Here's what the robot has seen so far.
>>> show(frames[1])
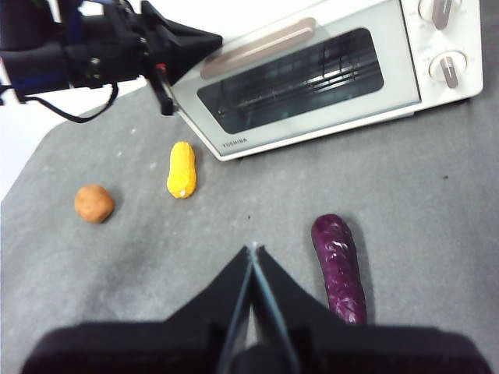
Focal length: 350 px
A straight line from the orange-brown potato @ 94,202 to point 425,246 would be 0.52 m long.
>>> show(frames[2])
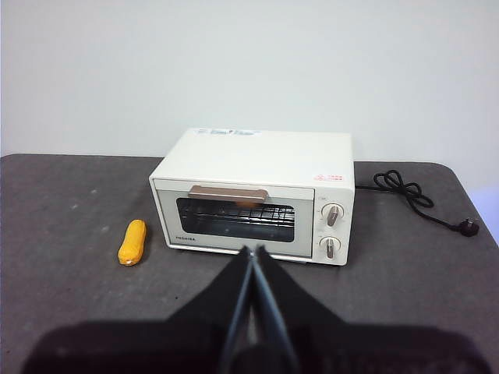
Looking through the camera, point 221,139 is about 0.72 m away.
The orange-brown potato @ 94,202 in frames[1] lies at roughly 0.62 m from the camera.
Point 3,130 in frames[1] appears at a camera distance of 1.11 m.
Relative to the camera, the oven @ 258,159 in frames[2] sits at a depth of 0.65 m.
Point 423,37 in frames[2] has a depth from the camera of 0.83 m.
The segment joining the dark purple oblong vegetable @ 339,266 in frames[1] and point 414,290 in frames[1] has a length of 0.07 m.
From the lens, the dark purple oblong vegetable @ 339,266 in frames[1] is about 0.34 m away.
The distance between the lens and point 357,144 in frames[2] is 1.00 m.
